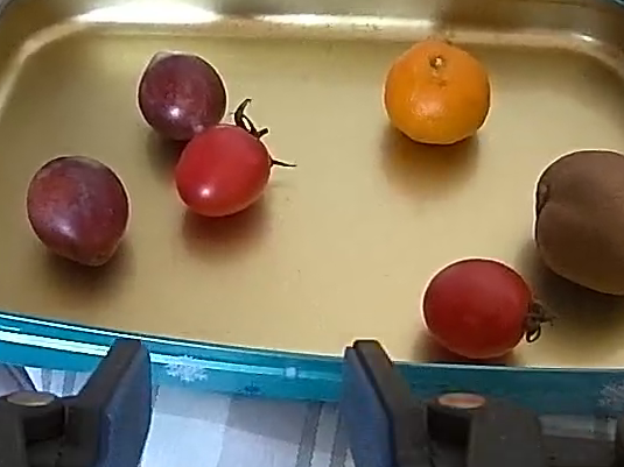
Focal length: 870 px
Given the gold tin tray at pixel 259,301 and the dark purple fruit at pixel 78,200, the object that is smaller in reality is the dark purple fruit.
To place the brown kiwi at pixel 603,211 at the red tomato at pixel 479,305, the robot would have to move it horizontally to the left in the image.
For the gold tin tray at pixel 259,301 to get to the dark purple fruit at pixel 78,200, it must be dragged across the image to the left.
